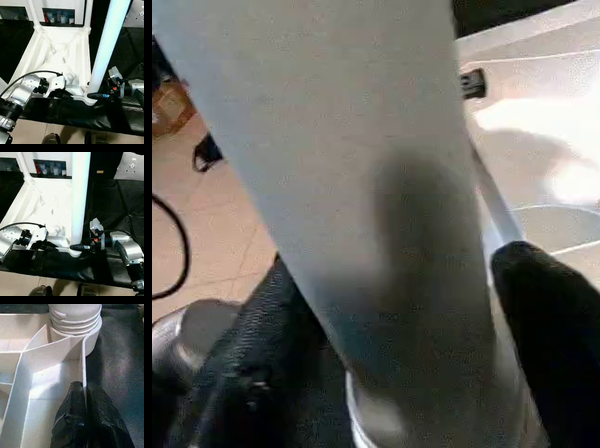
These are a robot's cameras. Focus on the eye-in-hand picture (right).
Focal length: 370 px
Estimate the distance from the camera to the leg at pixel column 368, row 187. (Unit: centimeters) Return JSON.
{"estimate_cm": 6.3}
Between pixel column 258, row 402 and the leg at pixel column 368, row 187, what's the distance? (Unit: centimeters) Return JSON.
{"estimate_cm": 4.1}
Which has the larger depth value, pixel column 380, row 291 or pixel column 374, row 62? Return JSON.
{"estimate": "pixel column 380, row 291"}
